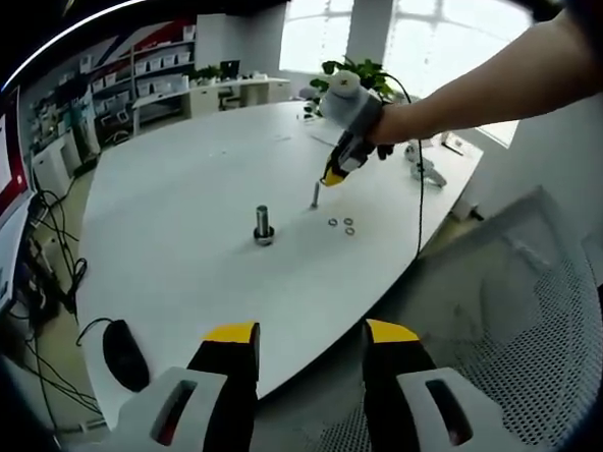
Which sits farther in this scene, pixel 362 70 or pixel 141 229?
pixel 362 70

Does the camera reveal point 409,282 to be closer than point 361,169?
Yes

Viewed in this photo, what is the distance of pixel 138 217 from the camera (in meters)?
0.386

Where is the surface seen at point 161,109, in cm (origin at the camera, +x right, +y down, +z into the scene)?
(-323.0, -267.2, 364.3)

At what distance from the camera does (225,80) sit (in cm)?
298.3

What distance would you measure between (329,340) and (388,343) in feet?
0.648

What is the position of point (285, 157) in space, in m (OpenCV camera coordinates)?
(-0.048, -0.205, 0.621)

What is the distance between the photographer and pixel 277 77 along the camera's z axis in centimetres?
368.5

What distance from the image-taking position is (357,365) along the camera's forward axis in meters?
0.231

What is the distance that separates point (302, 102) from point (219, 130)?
792mm

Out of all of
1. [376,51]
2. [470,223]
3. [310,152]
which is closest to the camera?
[310,152]

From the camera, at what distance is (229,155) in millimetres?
613

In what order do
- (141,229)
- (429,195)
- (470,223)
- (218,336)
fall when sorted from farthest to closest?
(470,223), (429,195), (141,229), (218,336)

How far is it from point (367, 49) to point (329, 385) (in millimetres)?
3572

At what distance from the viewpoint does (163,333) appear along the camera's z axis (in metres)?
0.226

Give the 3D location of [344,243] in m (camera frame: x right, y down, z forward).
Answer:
(0.077, 0.032, 0.380)

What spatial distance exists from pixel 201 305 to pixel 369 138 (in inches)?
13.23

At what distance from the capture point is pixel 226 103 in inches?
145.23

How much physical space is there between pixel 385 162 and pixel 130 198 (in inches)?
30.94

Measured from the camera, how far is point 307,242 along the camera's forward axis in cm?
37.6

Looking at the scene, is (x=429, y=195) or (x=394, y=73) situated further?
(x=394, y=73)

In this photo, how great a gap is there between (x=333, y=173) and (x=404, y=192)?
0.295 metres

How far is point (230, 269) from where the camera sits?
0.321 m
